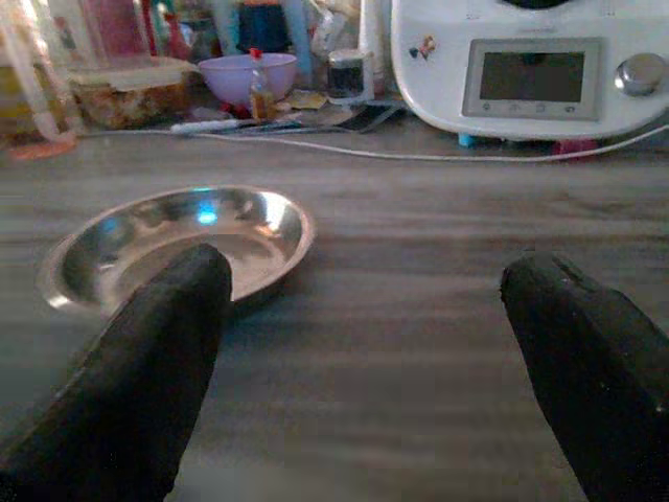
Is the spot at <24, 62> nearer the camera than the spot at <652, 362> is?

No.

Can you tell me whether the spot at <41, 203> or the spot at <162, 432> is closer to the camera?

The spot at <162, 432>.

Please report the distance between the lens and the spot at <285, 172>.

38.7 centimetres.

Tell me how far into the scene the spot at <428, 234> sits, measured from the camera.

28.0 centimetres.

